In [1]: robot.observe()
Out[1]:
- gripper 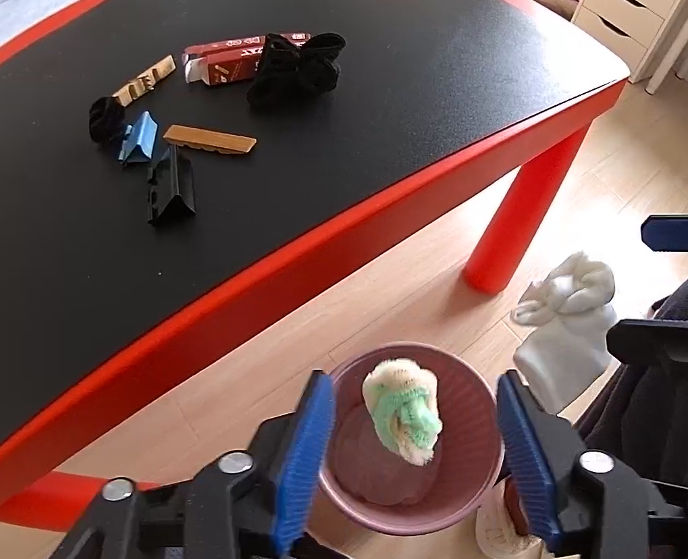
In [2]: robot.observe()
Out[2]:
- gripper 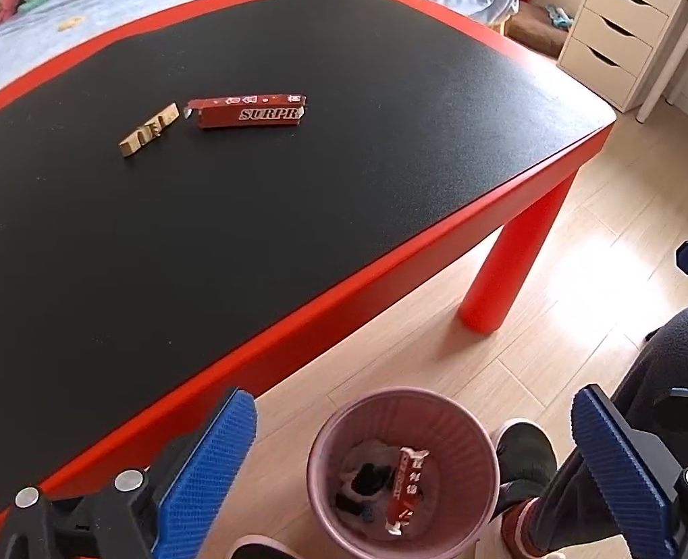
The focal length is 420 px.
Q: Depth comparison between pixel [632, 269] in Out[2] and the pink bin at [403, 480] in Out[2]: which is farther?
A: Pixel [632, 269] in Out[2] is further away.
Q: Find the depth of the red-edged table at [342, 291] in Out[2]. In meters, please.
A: Depth: 0.218 meters.
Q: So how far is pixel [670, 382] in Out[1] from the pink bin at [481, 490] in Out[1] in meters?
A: Estimated: 0.240 meters.
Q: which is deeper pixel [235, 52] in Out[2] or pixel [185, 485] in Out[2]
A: It would be pixel [235, 52] in Out[2].
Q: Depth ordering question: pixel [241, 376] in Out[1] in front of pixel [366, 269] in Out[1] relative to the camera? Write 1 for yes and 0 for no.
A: 1
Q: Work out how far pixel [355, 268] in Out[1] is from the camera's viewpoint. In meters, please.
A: Approximately 0.232 meters.
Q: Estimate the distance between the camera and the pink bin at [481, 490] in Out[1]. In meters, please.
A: Close to 0.370 meters.
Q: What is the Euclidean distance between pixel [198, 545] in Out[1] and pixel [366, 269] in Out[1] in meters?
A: I'd say 0.682 meters.
